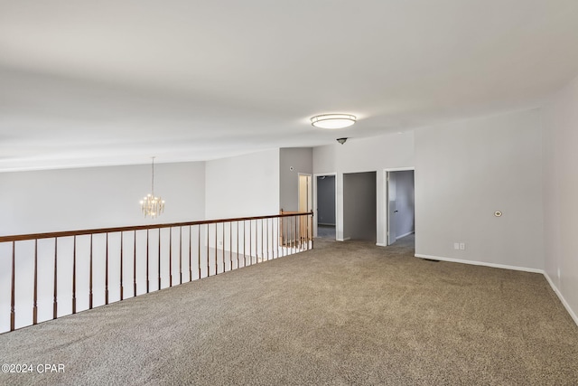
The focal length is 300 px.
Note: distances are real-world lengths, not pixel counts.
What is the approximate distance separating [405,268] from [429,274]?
1.47 feet

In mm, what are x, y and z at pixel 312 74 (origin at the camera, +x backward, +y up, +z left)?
(-2736, 1090, -221)

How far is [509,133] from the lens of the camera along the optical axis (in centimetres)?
477

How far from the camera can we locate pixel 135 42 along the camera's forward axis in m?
2.04

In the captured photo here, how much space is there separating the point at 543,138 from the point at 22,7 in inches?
234

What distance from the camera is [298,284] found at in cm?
417

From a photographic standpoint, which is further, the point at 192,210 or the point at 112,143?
the point at 192,210

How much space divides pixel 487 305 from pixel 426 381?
6.04ft

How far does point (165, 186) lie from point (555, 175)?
8.90 meters

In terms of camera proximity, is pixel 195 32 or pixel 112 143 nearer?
pixel 195 32

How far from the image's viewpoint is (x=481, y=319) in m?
2.97

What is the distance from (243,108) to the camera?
374 centimetres

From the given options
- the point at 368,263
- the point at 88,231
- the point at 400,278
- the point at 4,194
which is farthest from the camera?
the point at 4,194

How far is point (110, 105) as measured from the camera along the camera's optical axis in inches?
128

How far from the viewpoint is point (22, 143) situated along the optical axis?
455 centimetres

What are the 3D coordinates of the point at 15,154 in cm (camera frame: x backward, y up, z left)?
(-534, 70, 491)

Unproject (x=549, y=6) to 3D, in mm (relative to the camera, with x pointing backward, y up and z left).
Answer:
(-1809, 1133, -1587)

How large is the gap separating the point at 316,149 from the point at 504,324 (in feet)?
20.2

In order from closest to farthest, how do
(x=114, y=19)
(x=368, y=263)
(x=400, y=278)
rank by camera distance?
(x=114, y=19), (x=400, y=278), (x=368, y=263)

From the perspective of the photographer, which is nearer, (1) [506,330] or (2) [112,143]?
(1) [506,330]

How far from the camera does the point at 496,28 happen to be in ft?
6.64

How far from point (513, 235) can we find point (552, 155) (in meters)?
1.51

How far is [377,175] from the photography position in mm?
7113
